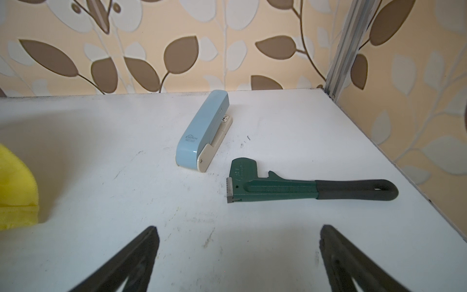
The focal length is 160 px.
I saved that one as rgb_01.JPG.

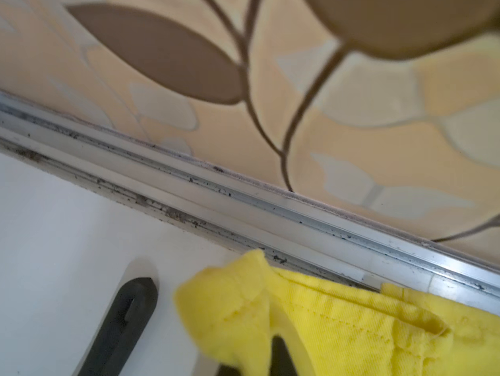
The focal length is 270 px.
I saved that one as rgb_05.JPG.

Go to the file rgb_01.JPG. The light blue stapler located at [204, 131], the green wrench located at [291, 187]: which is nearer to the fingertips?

green wrench

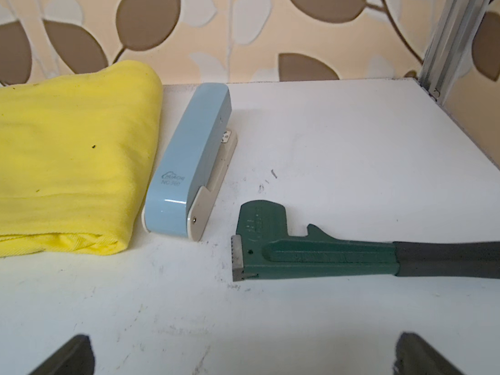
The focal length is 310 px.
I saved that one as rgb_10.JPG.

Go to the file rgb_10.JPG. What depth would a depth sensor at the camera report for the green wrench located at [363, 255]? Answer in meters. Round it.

0.22

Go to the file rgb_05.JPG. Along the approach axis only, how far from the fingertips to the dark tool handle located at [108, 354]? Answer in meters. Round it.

0.05

